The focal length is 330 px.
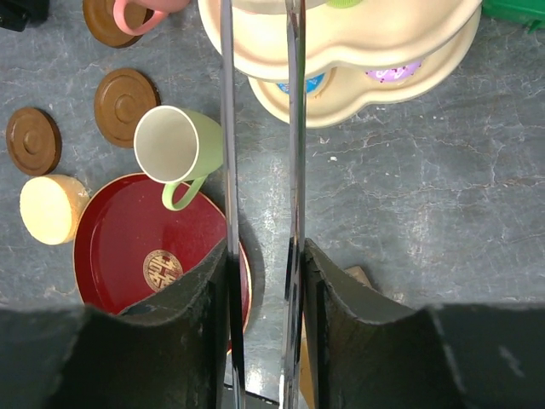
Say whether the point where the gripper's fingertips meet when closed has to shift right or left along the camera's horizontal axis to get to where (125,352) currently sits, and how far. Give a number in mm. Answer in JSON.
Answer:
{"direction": "left", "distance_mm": 17}

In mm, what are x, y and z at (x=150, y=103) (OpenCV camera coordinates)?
(-166, -140, 456)

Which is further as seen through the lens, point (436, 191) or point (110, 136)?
point (110, 136)

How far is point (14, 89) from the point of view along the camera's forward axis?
0.544 metres

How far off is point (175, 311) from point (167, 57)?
45.4 cm

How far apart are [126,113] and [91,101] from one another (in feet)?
0.240

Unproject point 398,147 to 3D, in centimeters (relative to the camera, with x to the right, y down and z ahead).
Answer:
(14.5, -6.6, 37.7)

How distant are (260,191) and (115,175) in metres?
0.234

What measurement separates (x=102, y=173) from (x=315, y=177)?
1.085 feet

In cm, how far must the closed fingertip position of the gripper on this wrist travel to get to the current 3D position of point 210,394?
7.0

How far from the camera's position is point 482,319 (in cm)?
3.3

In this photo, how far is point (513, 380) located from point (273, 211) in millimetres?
405

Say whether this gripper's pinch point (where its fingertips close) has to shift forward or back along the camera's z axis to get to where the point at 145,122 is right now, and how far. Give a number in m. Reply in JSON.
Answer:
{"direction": "forward", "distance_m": 0.210}

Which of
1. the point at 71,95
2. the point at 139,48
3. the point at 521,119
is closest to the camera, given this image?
the point at 521,119

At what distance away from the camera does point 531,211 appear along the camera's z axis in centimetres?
34.6

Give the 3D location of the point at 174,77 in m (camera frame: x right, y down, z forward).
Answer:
(-0.130, -0.173, 0.451)

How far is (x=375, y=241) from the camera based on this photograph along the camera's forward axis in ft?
1.312

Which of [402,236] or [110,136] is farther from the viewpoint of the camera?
[110,136]

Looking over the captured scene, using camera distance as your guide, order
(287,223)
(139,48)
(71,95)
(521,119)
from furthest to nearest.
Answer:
(71,95)
(139,48)
(287,223)
(521,119)

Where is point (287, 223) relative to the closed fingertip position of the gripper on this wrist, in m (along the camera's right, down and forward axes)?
(0.023, 0.006, 0.282)

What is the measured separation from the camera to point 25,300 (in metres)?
0.611

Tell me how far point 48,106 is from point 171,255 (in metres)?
0.313

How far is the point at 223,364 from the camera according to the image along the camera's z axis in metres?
0.114

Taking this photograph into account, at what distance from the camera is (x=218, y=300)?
0.101m

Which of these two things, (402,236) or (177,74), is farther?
(177,74)

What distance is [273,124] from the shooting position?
0.418 meters

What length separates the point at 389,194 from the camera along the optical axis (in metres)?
0.387
